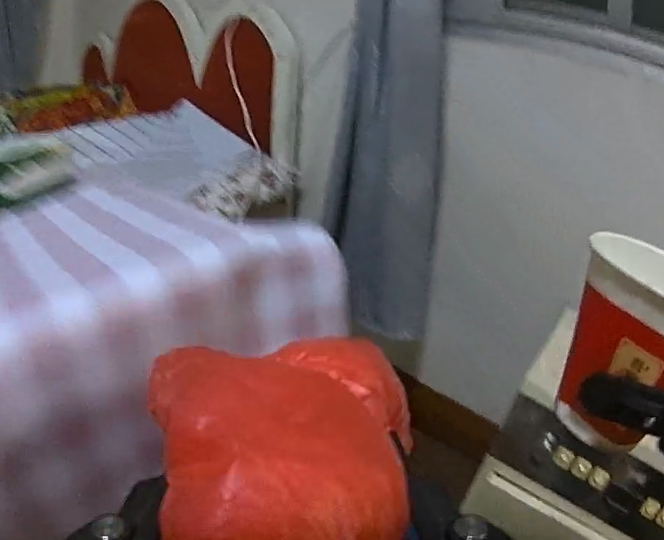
Operator: what depth is the pink checked table at [5, 342] at
[a] 12cm [b] 6cm
Robot: a
Operator: Find the distance between the green-white box at [20, 176] and the pink checked table at [5, 342].
[a] 70cm [b] 8cm [c] 16cm [d] 33cm
Robot: c
Operator: Please estimate how far the crumpled red plastic bag at [281, 489] lies from the white cabinet at [557, 489].
[a] 67cm [b] 137cm
Robot: a
Operator: Find the distance between the white cabinet at [557, 489] and the camera.
[a] 21cm [b] 12cm [c] 57cm [d] 34cm
Robot: c
Operator: Depth to the crumpled red plastic bag at [281, 489], please.
[a] 21cm [b] 35cm [c] 13cm [d] 8cm
Robot: d
